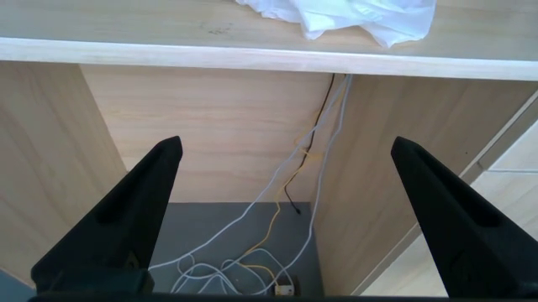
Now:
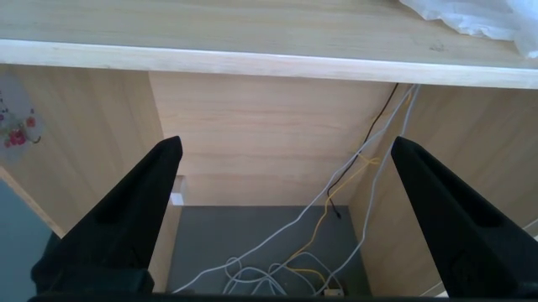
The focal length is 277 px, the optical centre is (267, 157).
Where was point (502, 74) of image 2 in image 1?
[270, 53]
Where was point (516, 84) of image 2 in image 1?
[293, 64]
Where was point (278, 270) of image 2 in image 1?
[231, 266]
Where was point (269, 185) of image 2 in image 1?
[224, 181]
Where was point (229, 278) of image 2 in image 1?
[181, 274]
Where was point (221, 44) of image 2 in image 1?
out of view
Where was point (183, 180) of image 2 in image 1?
hidden
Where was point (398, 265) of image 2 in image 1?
[340, 261]
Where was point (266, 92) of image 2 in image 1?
[201, 87]
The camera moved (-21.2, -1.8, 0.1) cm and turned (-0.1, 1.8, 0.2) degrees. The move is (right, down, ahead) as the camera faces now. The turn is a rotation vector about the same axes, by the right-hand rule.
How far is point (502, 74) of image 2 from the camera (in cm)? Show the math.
In image 1: (270, 53)
Lens distortion: small
Corrected for the turn = (270, 53) rotated by (0.1, -1.8, -0.2) degrees = (261, 52)
Parallax in x = 261 - 502 = -241 px
Pixels from centre = 261 - 267 = -6 px
Depth = (focal length * move right - pixels from centre * move ahead) / parallax = (277 * (-21.2) - (-6) * 0.1) / (-241) = (-5872.4 - (-0.6)) / (-241) = -5871.8 / (-241) = 24.4 cm
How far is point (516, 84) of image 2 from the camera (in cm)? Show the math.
In image 1: (293, 64)
Lens distortion: small
Corrected for the turn = (293, 64) rotated by (0.1, -1.8, -0.2) degrees = (284, 64)
Parallax in x = 284 - 516 = -232 px
Pixels from centre = 284 - 267 = 17 px
Depth = (focal length * move right - pixels from centre * move ahead) / parallax = (277 * (-21.2) - 17 * 0.1) / (-232) = (-5872.4 - 1.7) / (-232) = -5874.1 / (-232) = 25.3 cm
